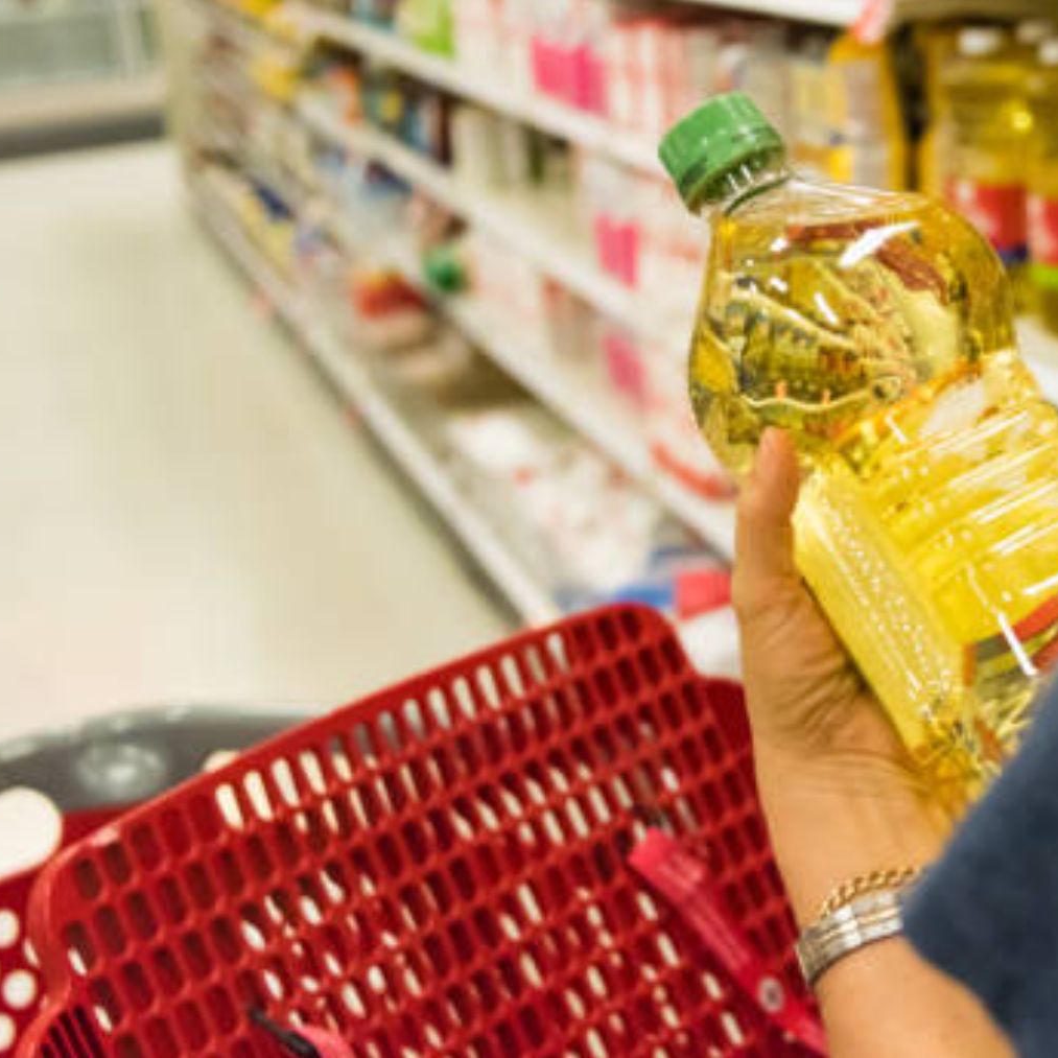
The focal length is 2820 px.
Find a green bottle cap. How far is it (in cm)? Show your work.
Location: (716, 143)
Edges: (669, 175), (761, 113)
Size in the image = sqrt((761 - 669)^2 + (175 - 113)^2) = 111 px
Real size ≈ 4.1 cm
Depth = focal length * real size / size in the image = 2820 * 4.1 / 111 = 104.2 cm
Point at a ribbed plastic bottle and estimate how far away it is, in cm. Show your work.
Location: (899, 439)
Edges: (724, 100), (1029, 714)
Size in the image = sqrt((1029 - 724)^2 + (714 - 100)^2) = 686 px
Real size ≈ 26.4 cm
Depth = focal length * real size / size in the image = 2820 * 26.4 / 686 = 108.5 cm
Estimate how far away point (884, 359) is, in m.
1.12
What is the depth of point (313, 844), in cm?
109.5
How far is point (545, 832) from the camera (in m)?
1.14
